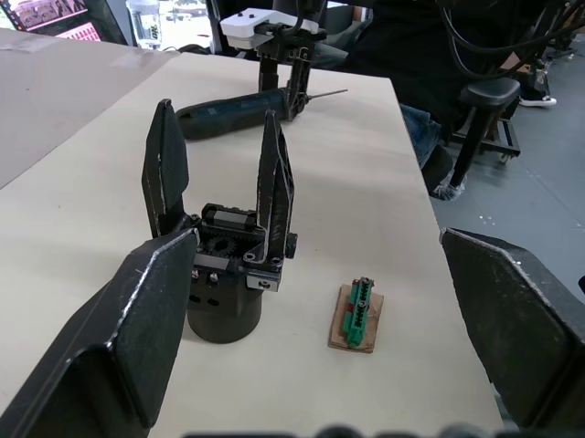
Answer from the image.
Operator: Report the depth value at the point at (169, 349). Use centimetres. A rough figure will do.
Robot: 8 centimetres.
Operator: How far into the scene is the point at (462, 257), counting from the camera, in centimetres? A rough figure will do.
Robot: 9 centimetres.
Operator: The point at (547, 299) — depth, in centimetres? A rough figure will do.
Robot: 6 centimetres.
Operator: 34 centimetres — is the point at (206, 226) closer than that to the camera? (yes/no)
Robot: Yes.
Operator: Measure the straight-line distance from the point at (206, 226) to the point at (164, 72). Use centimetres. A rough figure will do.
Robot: 47 centimetres.
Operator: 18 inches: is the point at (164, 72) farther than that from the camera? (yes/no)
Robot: Yes.
